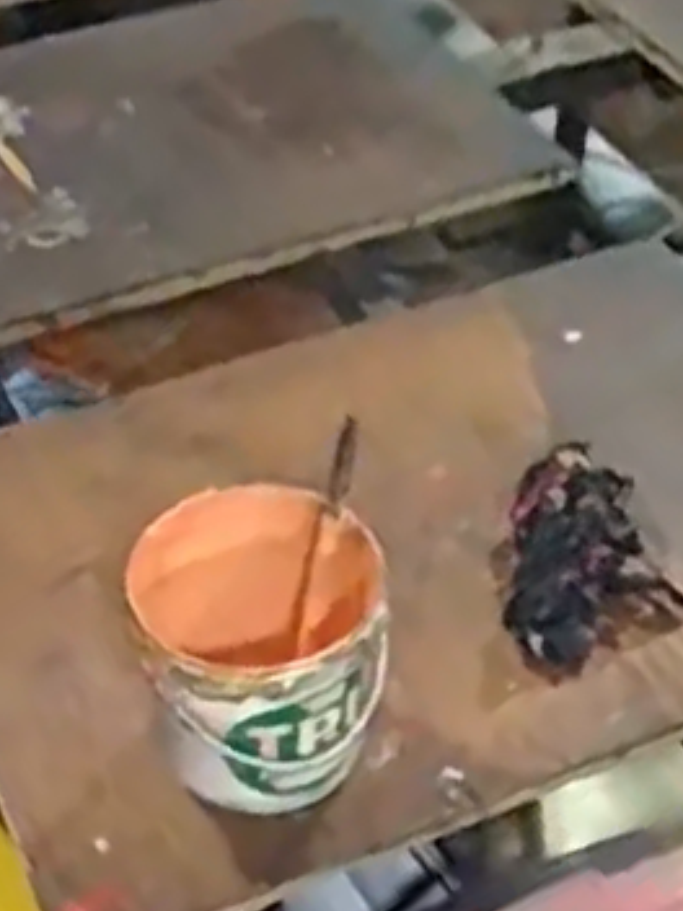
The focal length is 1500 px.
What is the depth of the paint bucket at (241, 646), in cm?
76.9
